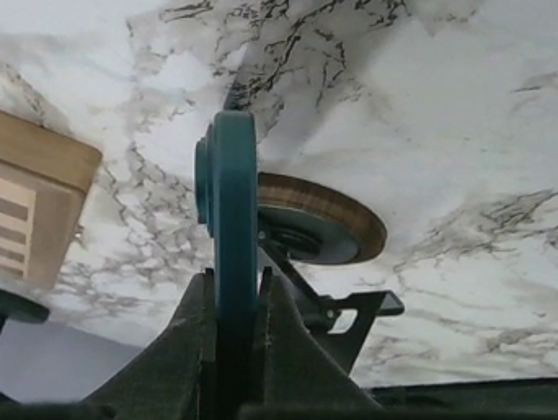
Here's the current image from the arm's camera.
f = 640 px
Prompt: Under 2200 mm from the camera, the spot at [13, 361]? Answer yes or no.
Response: yes

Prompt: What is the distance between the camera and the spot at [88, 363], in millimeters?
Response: 963 mm

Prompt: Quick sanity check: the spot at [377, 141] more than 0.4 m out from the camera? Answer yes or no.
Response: no

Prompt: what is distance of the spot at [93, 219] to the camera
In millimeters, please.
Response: 418 mm

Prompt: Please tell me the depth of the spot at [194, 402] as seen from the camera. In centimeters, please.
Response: 7.9 cm

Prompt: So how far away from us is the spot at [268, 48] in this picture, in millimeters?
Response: 203 mm

